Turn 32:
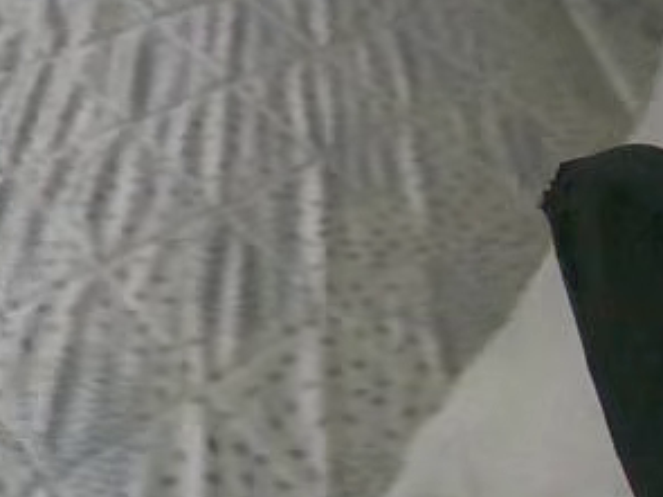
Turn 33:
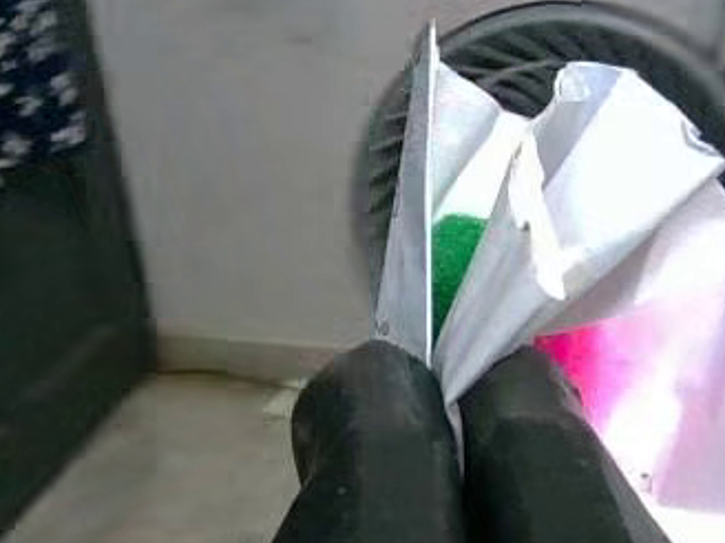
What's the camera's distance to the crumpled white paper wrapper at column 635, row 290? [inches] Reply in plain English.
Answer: I'd estimate 4.5 inches.
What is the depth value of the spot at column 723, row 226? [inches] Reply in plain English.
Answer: Its depth is about 4.4 inches.
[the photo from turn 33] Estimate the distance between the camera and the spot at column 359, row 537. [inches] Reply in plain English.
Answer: The depth is 2.4 inches.
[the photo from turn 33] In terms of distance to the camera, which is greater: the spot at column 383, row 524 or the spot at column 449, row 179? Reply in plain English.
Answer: The spot at column 449, row 179 is further.
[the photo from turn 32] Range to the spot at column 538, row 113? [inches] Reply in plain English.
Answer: Somewhere near 29.1 inches.
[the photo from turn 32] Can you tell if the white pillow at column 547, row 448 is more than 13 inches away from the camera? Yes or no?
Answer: yes
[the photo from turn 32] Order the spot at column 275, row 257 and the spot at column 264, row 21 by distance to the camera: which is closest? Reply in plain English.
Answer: Should be the spot at column 275, row 257.
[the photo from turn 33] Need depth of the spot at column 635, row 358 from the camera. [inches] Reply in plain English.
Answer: 4.5 inches from the camera.
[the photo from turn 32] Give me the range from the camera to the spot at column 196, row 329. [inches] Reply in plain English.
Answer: Approximately 20.7 inches.
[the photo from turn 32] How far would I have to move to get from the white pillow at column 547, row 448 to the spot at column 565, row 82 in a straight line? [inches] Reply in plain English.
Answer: Best guess: 16.8 inches.
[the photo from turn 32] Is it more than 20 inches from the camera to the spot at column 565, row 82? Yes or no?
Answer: yes
